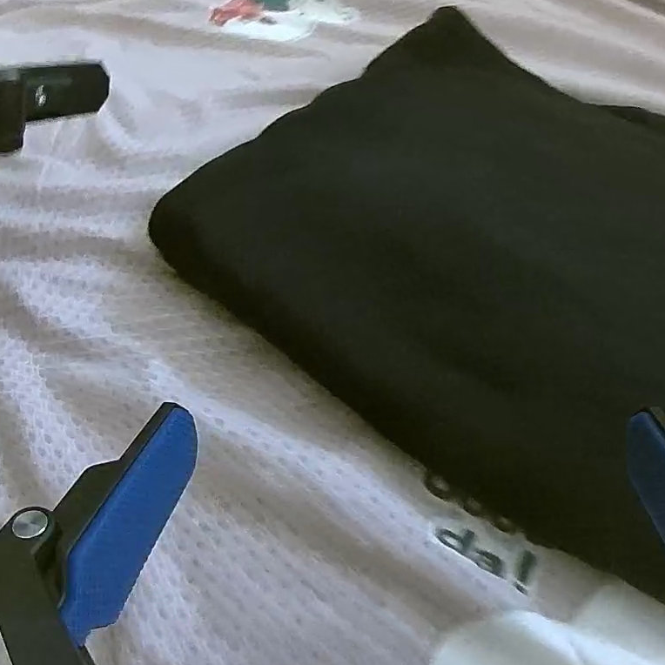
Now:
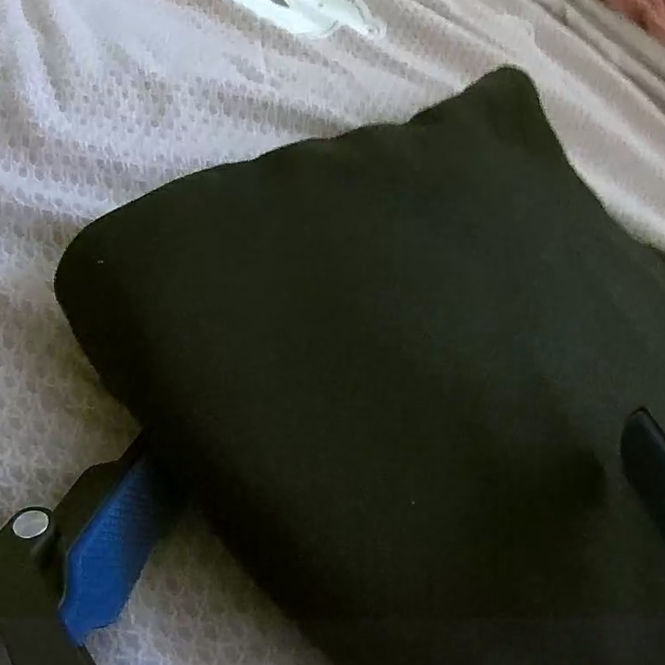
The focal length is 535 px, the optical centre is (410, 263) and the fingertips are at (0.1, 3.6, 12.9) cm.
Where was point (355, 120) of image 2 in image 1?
[330, 84]
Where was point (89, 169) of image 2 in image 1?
[160, 163]
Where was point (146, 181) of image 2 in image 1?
[197, 160]
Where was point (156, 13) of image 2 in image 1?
[179, 60]
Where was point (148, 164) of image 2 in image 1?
[197, 150]
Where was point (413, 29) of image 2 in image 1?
[384, 7]
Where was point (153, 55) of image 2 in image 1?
[183, 87]
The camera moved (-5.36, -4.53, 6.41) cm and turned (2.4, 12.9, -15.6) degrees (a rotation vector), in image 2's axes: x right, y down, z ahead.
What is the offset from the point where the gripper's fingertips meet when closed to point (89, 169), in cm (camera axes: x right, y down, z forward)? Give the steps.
Same point in image 1: (160, 163)
Lens distortion: too large to triangulate
Depth by eye ≈ 12.8 cm
Right of the camera ≈ -9.0 cm
Down from the camera ≈ -2.6 cm
Offset = (right, down, depth) - fingertips = (-9.0, -2.6, 12.8) - (0.1, 3.6, 12.9) = (-9.1, -6.2, -0.1) cm
Between the fingers? no
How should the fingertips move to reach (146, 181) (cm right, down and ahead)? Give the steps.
Same point in image 1: (197, 160)
Lens distortion: too large to triangulate
Depth by eye ≈ 13.7 cm
Right of the camera ≈ -7.5 cm
Down from the camera ≈ -2.3 cm
Offset = (right, down, depth) - fingertips = (-7.5, -2.3, 13.7) - (0.1, 3.6, 12.9) = (-7.6, -5.9, 0.8) cm
Between the fingers? no
